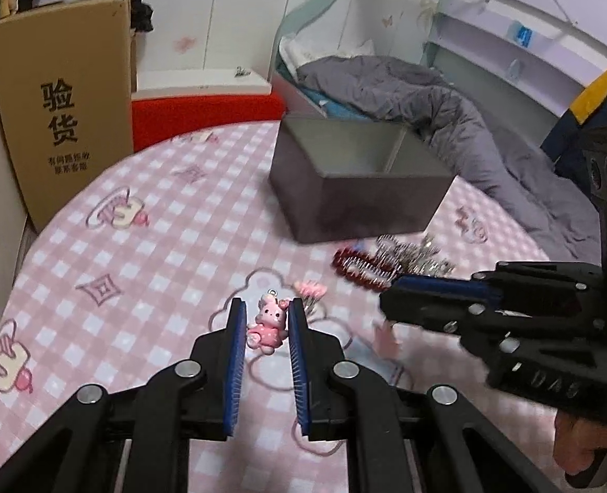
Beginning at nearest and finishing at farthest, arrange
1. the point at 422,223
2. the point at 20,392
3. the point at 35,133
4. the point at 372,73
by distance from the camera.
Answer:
the point at 20,392 < the point at 422,223 < the point at 35,133 < the point at 372,73

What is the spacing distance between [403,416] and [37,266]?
235 mm

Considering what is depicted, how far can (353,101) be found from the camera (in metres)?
1.256

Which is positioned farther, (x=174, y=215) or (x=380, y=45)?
(x=380, y=45)

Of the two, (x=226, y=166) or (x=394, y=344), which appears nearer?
(x=394, y=344)

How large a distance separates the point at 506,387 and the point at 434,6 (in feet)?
7.977

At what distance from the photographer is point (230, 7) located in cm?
124.5

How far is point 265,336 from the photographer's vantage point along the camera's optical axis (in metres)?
0.122

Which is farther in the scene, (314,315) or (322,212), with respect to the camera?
(322,212)

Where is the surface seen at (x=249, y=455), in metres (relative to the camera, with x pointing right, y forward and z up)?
(-0.024, 0.138, -0.107)

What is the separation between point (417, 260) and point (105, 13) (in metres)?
0.915

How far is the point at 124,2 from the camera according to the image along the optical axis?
1.882 ft

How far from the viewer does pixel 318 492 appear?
0.131 metres

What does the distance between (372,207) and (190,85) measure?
1.300 metres

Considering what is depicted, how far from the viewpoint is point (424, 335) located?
21.9cm

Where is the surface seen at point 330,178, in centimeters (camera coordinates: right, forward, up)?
(1.8, 21.0, 4.5)

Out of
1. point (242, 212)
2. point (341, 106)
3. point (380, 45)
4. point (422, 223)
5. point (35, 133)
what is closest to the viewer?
point (242, 212)

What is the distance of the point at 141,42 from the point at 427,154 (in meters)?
1.530

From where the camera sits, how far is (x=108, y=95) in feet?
2.472

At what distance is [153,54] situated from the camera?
4.105 feet

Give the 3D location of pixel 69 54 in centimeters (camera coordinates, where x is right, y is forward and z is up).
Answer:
(-62.6, 58.8, 52.3)

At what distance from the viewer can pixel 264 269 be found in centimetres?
22.8

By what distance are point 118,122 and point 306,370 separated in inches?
40.69
